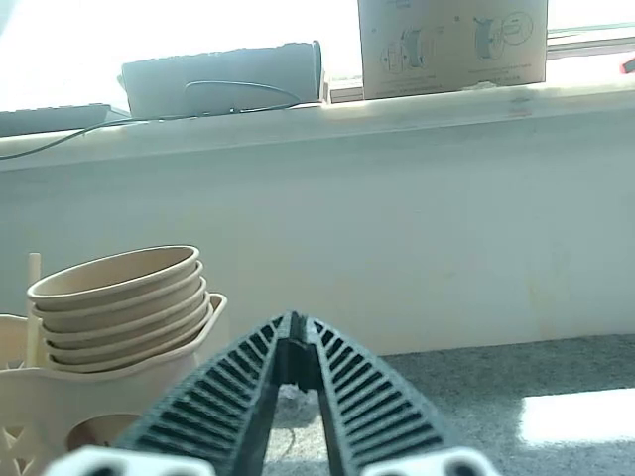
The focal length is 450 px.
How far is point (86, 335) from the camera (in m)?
0.18
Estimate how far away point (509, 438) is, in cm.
35.1
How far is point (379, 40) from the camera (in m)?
0.47
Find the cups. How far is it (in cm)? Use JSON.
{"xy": [119, 297], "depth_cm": 18.1}
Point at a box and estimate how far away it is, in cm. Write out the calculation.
Location: (451, 45)
Opposite edges: (361, 49), (546, 49)
Span in the image = 546 − 361 = 185 px
Physical span ≈ 18.8 cm
Depth = focal length × physical span / span in the image = 450 × 18.8 / 185 = 45.7 cm
